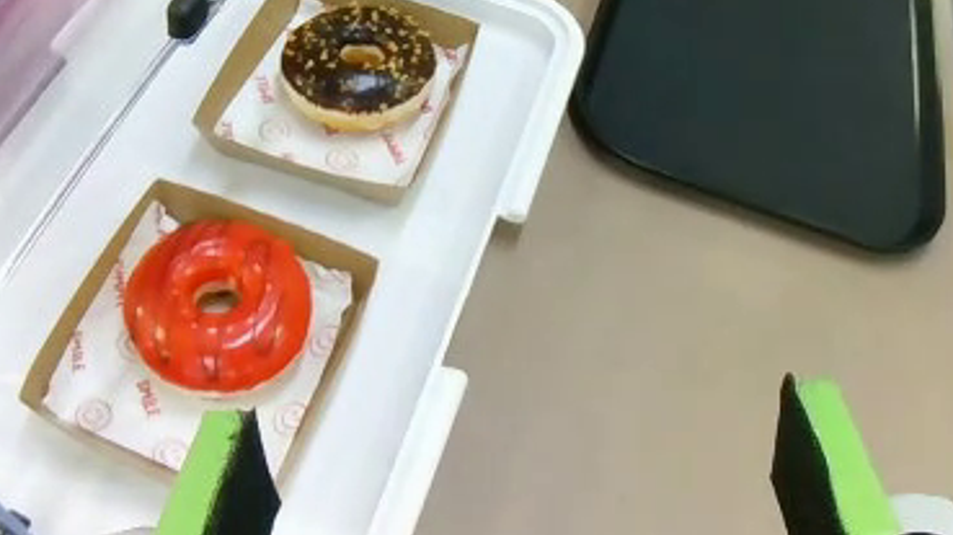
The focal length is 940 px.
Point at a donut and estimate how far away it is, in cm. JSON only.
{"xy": [218, 301], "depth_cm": 44.8}
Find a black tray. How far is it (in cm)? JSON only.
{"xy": [763, 55], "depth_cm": 65.3}
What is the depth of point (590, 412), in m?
0.465
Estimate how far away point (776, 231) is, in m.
0.553
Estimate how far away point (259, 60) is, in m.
0.568
